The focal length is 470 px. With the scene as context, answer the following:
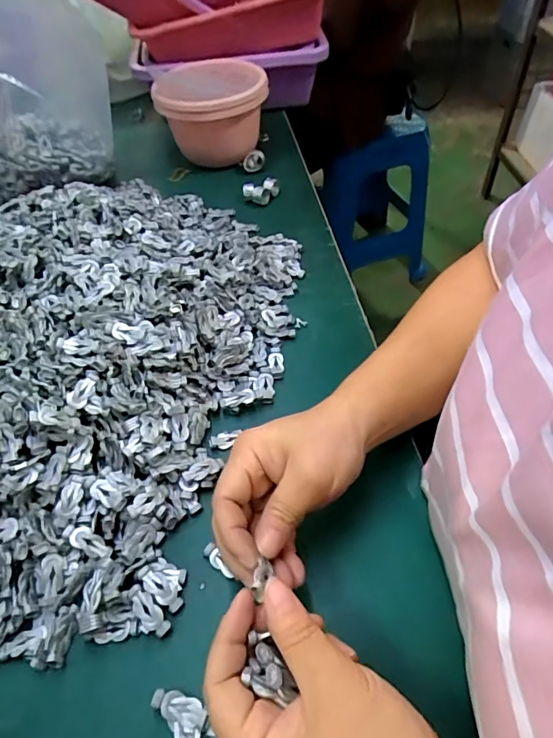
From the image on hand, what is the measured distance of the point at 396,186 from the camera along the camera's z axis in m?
1.560

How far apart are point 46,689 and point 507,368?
12.50 inches

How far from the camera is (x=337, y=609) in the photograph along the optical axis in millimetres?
304

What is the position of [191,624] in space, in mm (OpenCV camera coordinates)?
(-53, 161, 297)

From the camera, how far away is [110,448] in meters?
0.359

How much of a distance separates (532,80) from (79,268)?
6.921 feet

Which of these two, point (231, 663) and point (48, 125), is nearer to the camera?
point (231, 663)

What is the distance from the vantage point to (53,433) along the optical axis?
0.340 m

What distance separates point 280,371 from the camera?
423 millimetres

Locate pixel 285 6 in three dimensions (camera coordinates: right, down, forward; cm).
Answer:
(1.2, -45.8, 59.6)

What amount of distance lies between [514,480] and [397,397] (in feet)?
0.383

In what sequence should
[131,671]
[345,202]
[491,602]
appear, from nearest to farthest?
[491,602], [131,671], [345,202]

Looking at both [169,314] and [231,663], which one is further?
[169,314]

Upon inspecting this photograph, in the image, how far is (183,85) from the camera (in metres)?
0.554

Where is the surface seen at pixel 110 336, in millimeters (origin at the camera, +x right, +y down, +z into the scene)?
(-133, -26, 377)

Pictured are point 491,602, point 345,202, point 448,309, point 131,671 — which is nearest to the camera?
point 491,602

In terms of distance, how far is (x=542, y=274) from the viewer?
221mm

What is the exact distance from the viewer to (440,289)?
0.360 meters

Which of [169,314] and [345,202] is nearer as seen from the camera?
[169,314]

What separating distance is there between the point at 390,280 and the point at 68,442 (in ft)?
4.333

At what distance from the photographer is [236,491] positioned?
26.9cm

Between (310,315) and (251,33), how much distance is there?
1.370 feet

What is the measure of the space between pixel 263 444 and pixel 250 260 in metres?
0.251
